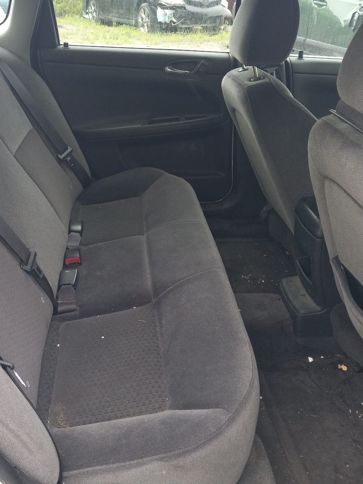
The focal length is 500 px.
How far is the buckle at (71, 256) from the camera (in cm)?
151.3
